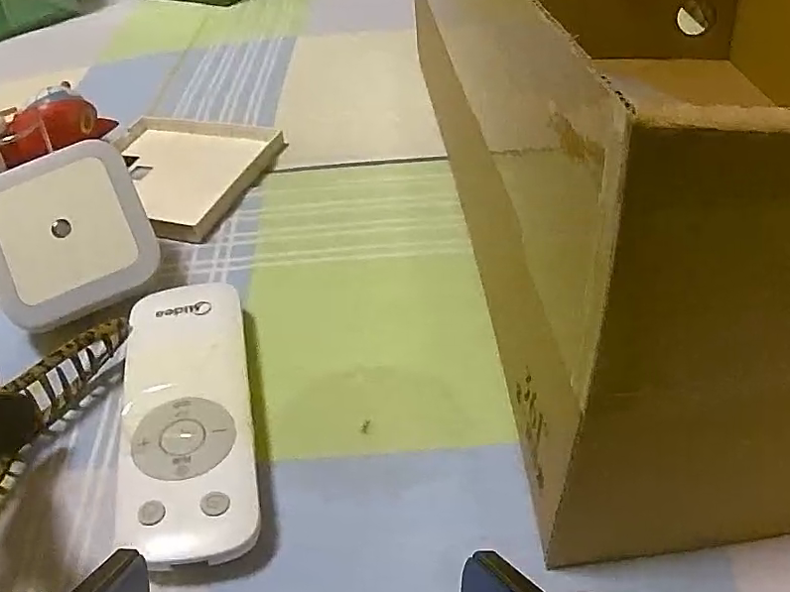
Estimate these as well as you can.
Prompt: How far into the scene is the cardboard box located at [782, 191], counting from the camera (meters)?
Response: 0.101

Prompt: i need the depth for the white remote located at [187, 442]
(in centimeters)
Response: 21.5

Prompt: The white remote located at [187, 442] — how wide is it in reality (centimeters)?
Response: 4.1

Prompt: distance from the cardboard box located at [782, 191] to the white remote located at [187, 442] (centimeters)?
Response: 16.7

